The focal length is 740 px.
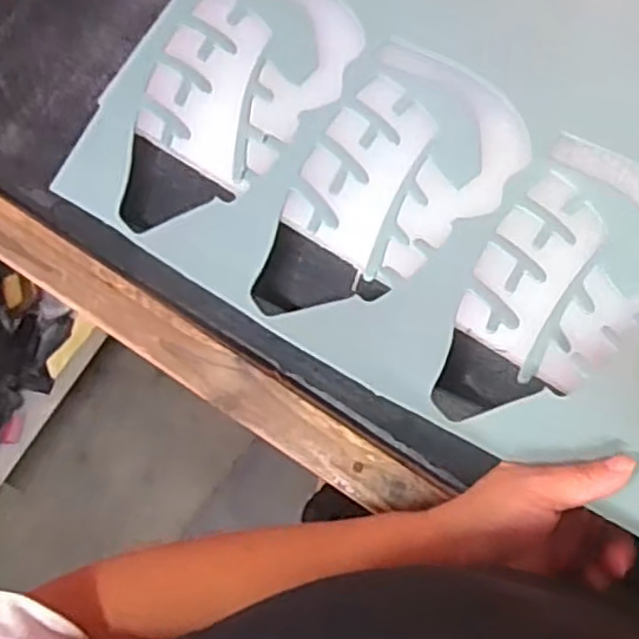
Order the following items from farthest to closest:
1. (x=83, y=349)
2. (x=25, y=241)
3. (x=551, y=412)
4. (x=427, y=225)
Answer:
(x=83, y=349) → (x=25, y=241) → (x=427, y=225) → (x=551, y=412)

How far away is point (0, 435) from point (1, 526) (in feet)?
0.739

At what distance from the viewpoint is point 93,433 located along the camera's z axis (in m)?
1.482

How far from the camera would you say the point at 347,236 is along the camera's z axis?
461mm

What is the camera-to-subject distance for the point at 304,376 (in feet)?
1.564

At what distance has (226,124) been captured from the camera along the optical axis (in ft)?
1.616

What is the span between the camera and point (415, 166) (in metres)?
0.461

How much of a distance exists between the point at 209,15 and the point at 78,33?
0.105 metres

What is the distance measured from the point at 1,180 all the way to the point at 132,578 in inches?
11.84

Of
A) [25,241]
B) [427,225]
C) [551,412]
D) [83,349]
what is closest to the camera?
[551,412]

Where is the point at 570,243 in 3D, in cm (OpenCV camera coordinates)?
(15.2, -4.6, 42.6)

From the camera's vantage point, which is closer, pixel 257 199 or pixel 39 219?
pixel 257 199

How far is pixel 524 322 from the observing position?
0.415 m

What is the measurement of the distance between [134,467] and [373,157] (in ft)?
3.763

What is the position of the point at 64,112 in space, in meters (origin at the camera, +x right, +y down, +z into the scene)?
(-0.165, -0.139, 0.549)

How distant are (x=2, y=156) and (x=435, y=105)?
0.292 meters

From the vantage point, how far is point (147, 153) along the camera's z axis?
0.531m

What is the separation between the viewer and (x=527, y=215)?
43.6cm

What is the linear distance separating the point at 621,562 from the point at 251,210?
0.978 ft

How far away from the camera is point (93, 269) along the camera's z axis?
0.503 m

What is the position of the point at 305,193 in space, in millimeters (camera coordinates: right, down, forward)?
(-4, -77, 471)
